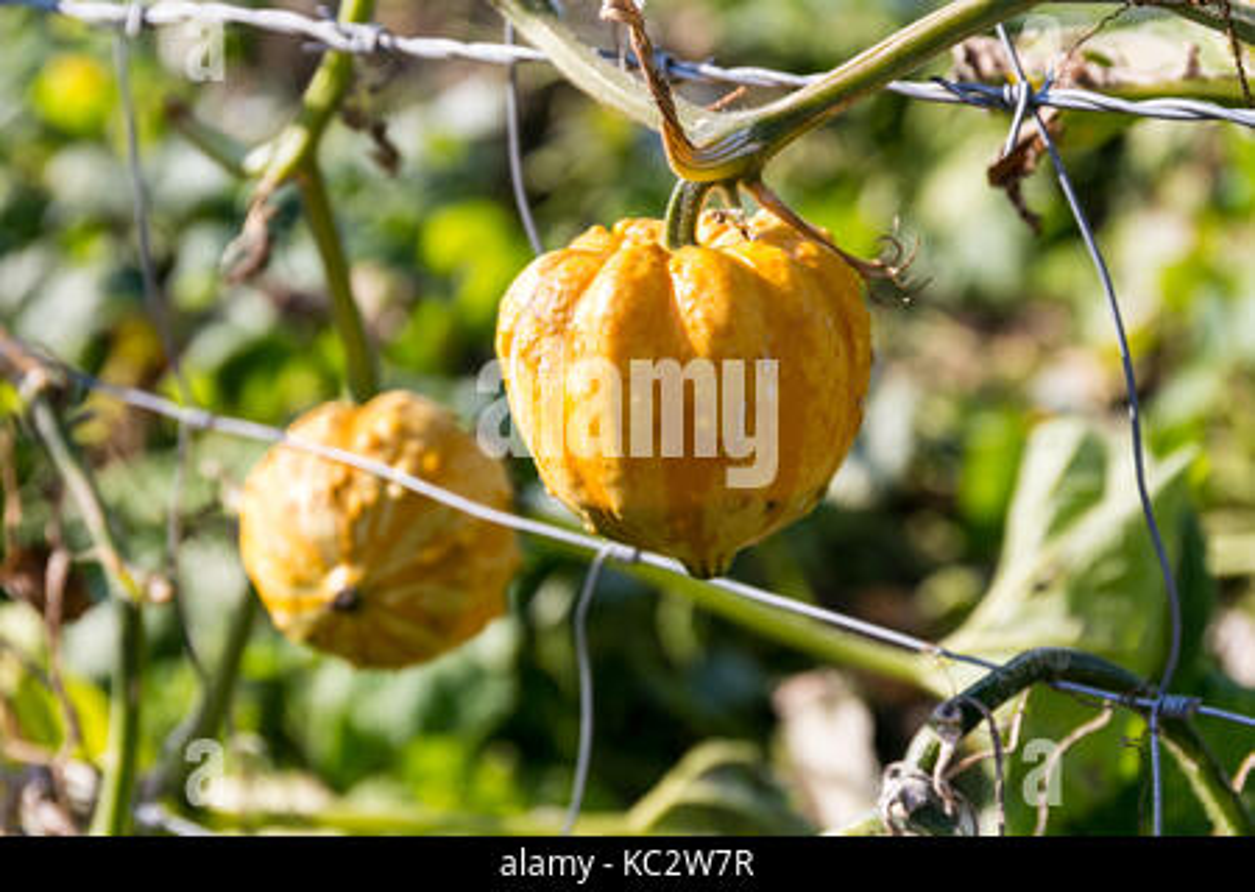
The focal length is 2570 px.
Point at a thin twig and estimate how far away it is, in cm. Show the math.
Location: (1058, 756)
Opposite edges: (1033, 834), (1105, 703)
Size in pixels = sqrt((1105 - 1033)^2 + (834 - 703)^2) = 149 px
Actual size: about 3.5 cm
Depth = focal length * actual size / size in pixels = 2570 * 3.5 / 149 = 60.4 cm
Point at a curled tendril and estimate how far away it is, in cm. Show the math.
Location: (865, 268)
Opposite edges: (743, 182), (927, 282)
Size in pixels = sqrt((927 - 743)^2 + (282 - 182)^2) = 209 px
Actual size: about 4.6 cm
Depth = focal length * actual size / size in pixels = 2570 * 4.6 / 209 = 56.6 cm
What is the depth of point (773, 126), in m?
0.551
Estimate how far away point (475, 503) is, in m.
0.742
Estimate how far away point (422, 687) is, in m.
0.995
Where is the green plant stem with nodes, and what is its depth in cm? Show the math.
Location: (124, 611)
Opposite edges: (1, 333), (129, 823)
Size in pixels = sqrt((129 - 1)^2 + (823 - 333)^2) = 506 px
Actual size: about 15.1 cm
Depth = focal length * actual size / size in pixels = 2570 * 15.1 / 506 = 76.7 cm
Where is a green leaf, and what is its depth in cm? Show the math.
Location: (1083, 553)
Opposite edges: (1050, 645), (1122, 433)
Size in pixels = sqrt((1122 - 1050)^2 + (645 - 433)^2) = 224 px
Actual size: about 7.4 cm
Depth = focal length * actual size / size in pixels = 2570 * 7.4 / 224 = 84.9 cm
